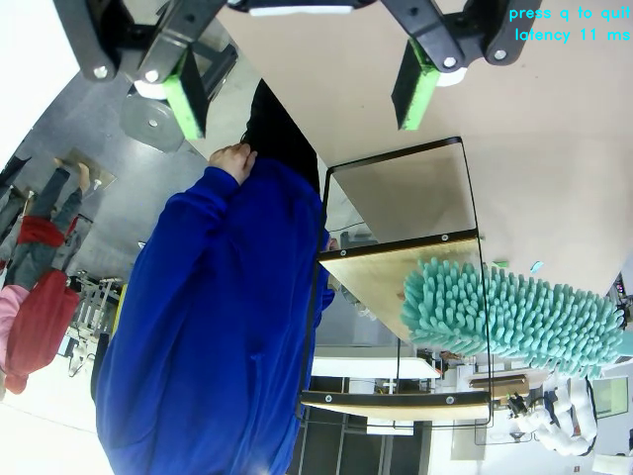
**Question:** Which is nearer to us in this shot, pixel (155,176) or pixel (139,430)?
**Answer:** pixel (139,430)

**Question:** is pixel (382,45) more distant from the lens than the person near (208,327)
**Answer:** no

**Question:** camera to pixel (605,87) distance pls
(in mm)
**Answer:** 324 mm

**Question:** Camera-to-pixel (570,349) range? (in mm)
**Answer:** 313 mm

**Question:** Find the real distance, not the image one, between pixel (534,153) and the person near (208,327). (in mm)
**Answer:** 531 mm

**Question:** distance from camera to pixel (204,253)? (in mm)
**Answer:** 516 mm

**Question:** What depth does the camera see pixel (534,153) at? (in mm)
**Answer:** 450 mm

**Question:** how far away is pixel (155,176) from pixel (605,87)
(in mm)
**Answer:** 2124 mm

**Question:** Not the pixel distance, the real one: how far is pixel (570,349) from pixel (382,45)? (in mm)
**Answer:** 405 mm

